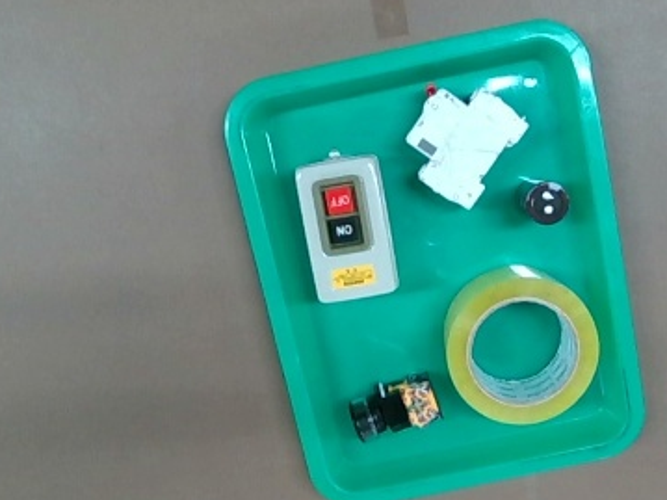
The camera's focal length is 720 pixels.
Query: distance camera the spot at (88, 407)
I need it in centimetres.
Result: 59.2 centimeters
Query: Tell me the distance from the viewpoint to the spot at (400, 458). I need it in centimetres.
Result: 57.0 centimeters
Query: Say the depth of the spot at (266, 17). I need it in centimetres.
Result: 53.7 centimeters
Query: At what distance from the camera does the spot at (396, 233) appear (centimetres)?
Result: 55.1 centimeters
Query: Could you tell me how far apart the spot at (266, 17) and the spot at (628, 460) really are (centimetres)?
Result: 44.8 centimeters
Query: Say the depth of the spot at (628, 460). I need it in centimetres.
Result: 56.3 centimeters
